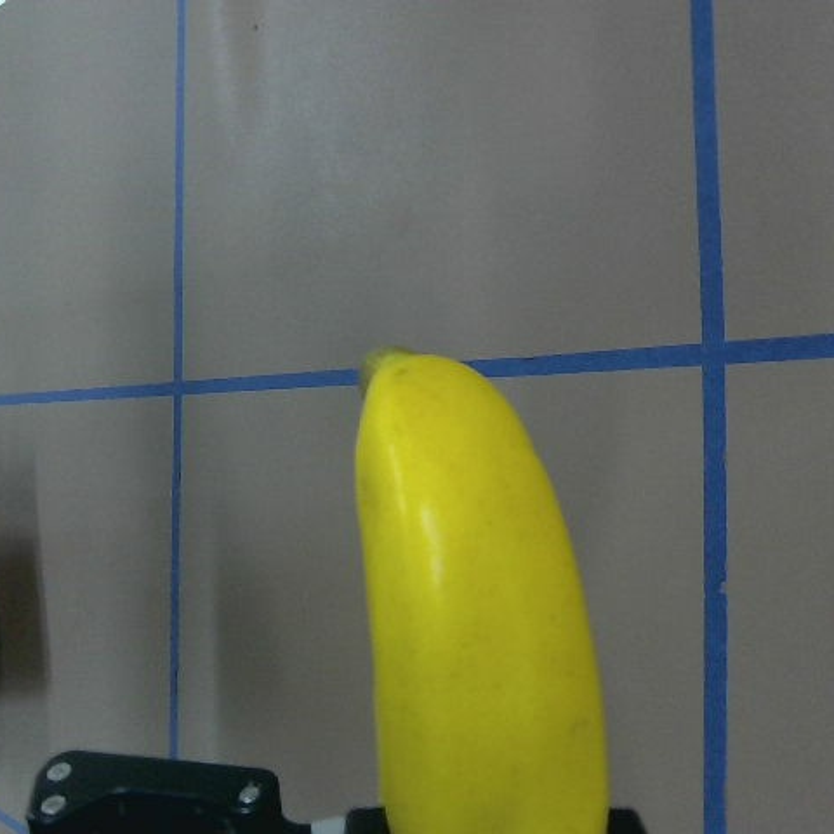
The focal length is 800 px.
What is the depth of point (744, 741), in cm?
34.5
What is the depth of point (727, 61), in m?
0.357
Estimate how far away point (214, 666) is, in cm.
56.9
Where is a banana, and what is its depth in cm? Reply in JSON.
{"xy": [489, 704], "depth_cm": 12.6}
